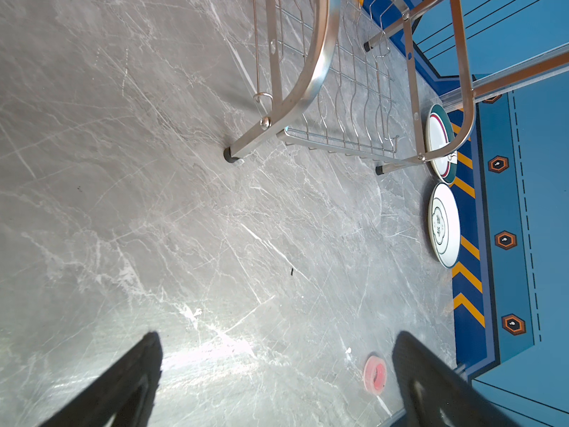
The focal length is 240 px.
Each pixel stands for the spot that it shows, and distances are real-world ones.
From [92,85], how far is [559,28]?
90.4 centimetres

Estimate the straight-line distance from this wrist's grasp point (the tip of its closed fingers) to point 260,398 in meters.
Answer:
0.22

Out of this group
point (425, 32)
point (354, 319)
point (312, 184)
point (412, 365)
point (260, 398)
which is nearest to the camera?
point (412, 365)

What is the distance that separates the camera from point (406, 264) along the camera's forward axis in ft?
1.65

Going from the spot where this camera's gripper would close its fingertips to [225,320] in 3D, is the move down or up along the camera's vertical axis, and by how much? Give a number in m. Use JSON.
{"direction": "down", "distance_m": 0.052}

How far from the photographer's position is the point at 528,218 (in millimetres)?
620

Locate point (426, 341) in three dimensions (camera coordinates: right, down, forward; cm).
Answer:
(31.4, 26.2, 53.8)

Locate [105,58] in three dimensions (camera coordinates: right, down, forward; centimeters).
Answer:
(-14.8, -12.0, 19.3)

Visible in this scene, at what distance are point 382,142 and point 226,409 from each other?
0.47m

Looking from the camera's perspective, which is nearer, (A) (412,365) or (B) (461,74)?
(A) (412,365)

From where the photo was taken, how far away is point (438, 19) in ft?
1.76

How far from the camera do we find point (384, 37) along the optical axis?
1.450ft

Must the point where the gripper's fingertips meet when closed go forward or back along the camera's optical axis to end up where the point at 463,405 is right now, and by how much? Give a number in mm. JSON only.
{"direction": "back", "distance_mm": 31}

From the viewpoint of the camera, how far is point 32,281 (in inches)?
6.23

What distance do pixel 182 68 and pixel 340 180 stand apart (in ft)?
0.84

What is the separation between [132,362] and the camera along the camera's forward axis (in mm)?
75

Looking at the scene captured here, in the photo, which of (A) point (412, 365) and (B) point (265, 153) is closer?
(A) point (412, 365)

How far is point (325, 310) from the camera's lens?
33.8cm

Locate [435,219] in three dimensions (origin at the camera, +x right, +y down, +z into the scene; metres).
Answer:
(0.381, 0.012, 0.614)

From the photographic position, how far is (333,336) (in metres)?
0.34

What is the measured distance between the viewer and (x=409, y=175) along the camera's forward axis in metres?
0.55

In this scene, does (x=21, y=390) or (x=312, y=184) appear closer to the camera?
(x=21, y=390)

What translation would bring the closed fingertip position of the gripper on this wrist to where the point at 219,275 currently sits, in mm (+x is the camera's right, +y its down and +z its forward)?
(-63, 10, 148)

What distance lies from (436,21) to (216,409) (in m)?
0.78

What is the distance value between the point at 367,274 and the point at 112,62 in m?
0.42

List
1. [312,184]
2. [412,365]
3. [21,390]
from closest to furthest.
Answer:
[412,365], [21,390], [312,184]

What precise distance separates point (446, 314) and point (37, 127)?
2.632 feet
